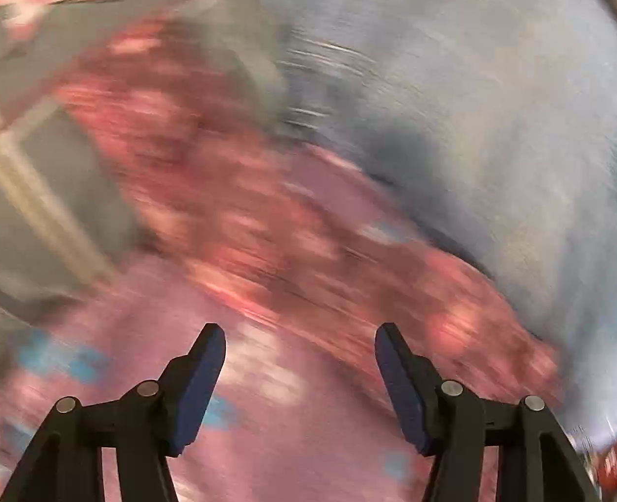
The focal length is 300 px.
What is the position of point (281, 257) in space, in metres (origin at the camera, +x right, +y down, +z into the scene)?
(-0.017, 0.004, 0.192)

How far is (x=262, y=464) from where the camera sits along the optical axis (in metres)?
0.14

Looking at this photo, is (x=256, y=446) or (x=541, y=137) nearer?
(x=256, y=446)

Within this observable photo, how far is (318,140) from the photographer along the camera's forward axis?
249 millimetres

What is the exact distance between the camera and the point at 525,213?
23.7cm

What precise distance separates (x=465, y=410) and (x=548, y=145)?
10.64 inches

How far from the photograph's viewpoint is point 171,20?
128mm

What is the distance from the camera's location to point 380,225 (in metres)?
0.26

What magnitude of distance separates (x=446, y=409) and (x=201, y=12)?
0.768 feet

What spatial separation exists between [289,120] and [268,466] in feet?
0.81

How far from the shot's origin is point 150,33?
0.396ft

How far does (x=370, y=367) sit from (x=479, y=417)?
0.425 feet

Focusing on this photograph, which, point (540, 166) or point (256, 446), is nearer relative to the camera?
point (256, 446)

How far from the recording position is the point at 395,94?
22.1cm

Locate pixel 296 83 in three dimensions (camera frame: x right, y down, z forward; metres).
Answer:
(-0.009, -0.135, 0.217)

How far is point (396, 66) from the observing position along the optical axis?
20.7 cm

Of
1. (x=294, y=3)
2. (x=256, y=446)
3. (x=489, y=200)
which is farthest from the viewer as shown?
(x=489, y=200)

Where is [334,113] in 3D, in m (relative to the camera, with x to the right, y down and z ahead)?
(0.022, -0.115, 0.233)

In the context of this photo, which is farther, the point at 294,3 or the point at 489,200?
the point at 489,200

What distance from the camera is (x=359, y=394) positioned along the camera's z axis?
0.584ft

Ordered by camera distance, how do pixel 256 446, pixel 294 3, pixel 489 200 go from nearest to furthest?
1. pixel 256 446
2. pixel 294 3
3. pixel 489 200

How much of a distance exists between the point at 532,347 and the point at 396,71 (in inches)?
13.29

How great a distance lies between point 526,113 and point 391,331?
24.6 cm
